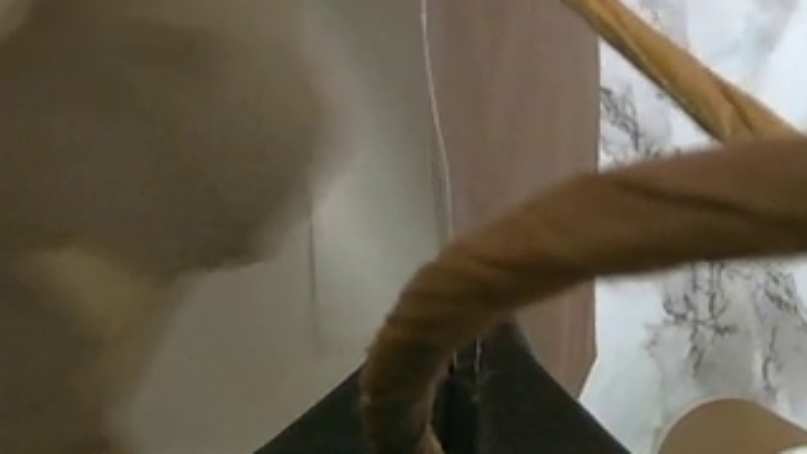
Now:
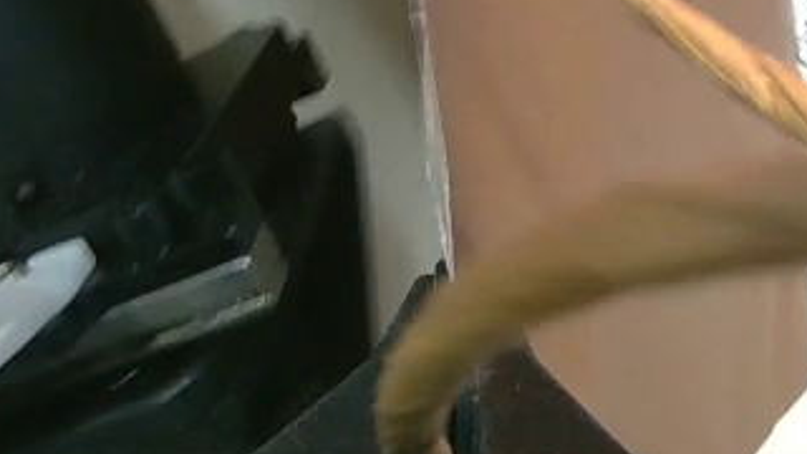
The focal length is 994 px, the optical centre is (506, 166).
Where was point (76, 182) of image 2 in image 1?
moved
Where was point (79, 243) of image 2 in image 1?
moved
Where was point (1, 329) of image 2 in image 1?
moved
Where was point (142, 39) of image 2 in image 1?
moved
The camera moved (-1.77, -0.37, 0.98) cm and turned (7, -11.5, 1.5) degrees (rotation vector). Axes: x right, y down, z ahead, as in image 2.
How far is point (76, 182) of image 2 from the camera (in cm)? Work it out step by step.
In image 1: it moved, so can't triangulate
Estimated depth ≈ 12.1 cm
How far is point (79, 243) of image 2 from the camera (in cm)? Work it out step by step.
In image 1: it moved, so can't triangulate
Estimated depth ≈ 11.8 cm
